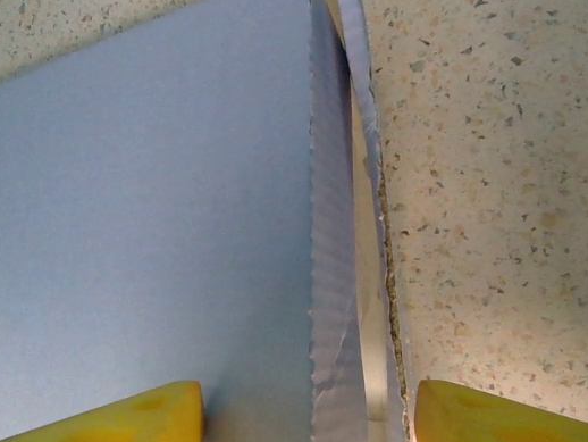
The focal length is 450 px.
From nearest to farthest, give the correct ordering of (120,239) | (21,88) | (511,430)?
(511,430)
(120,239)
(21,88)

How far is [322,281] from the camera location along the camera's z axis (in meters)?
0.094

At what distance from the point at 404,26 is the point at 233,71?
5.9cm

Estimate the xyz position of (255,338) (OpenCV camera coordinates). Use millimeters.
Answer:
(-8, 25, 93)

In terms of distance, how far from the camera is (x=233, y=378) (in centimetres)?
9.3

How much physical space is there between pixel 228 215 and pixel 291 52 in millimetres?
41

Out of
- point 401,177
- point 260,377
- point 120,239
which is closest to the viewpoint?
point 260,377

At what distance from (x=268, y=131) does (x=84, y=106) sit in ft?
0.230

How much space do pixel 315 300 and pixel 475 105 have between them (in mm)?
80

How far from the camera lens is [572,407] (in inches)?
4.78

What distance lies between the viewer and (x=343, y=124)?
11.6cm

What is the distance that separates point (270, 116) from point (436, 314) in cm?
8.0

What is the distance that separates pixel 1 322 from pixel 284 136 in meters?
0.106

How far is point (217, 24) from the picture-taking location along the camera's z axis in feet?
0.394

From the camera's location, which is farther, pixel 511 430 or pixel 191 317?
pixel 191 317

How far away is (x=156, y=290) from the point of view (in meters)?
0.109

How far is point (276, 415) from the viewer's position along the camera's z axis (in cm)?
8.6

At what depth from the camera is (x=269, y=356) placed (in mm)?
90

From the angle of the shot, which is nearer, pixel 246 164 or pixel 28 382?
pixel 246 164

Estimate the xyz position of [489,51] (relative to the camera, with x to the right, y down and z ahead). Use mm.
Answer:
(56, -48, 127)

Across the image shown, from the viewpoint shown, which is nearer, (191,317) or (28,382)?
(191,317)

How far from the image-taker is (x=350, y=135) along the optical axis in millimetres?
120

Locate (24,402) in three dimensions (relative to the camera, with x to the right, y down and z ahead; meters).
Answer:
(-0.076, 0.051, 0.124)
